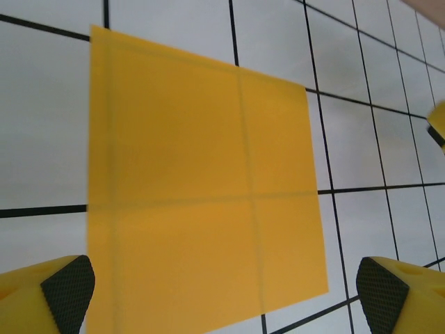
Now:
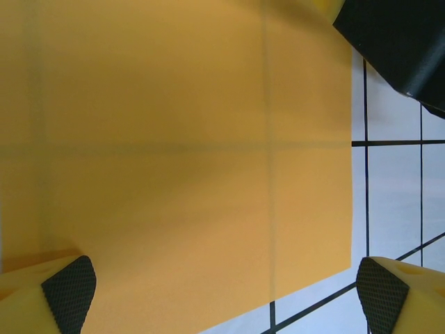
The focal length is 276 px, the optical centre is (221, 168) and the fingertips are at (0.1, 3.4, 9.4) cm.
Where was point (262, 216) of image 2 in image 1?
[249, 248]
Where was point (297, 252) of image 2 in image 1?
[280, 277]
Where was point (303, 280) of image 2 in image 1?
[287, 299]
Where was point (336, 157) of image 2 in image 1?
[305, 203]
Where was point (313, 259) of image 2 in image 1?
[295, 283]
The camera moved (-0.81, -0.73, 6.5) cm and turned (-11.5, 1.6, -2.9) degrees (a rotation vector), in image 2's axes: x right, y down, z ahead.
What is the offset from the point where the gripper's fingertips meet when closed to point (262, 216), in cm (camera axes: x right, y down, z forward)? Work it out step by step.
Same point in image 1: (249, 248)
Lens distortion: small
With the camera's turn undone = (249, 248) rotated by (11.5, -1.6, 2.9) degrees = (238, 191)
Shift in y = 191 - 216 = -25 px
Pixels from centre = 191 - 168 = 23 px
Depth = (focal length × move down - pixels from centre × move ahead) / shift = (276 × (-0.73) - 23 × 6.5) / (-25) = (-201.48 - 149.5) / (-25) = -350.98 / (-25) = 14.0 cm
Right of the camera = (x - centre x) × depth / focal length = (262 - 221) × 14.0 / 276 = 2.1 cm
Down from the camera = (y - centre y) × depth / focal length = (216 - 168) × 14.0 / 276 = 2.4 cm
Offset = (right, down, depth) - fingertips = (2.1, 2.4, 14.0) - (0.1, 3.4, 9.4) = (2.0, -1.0, 4.6) cm
Is that point where the fingertips would close? no
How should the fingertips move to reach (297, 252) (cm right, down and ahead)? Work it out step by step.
Same point in image 1: (280, 277)
Lens distortion: small
With the camera's turn undone = (280, 277) rotated by (11.5, -1.6, 2.9) degrees = (265, 219)
Shift in y = 219 - 252 = -33 px
Pixels from centre = 219 - 168 = 51 px
Depth = (focal length × move down - pixels from centre × move ahead) / shift = (276 × (-0.73) - 51 × 6.5) / (-33) = (-201.48 - 331.5) / (-33) = -532.98 / (-33) = 16.2 cm
Right of the camera = (x - centre x) × depth / focal length = (297 - 221) × 16.2 / 276 = 4.5 cm
Down from the camera = (y - centre y) × depth / focal length = (252 - 168) × 16.2 / 276 = 4.9 cm
Offset = (right, down, depth) - fingertips = (4.5, 4.9, 16.2) - (0.1, 3.4, 9.4) = (4.4, 1.5, 6.8) cm
Is that point where the fingertips would close? no
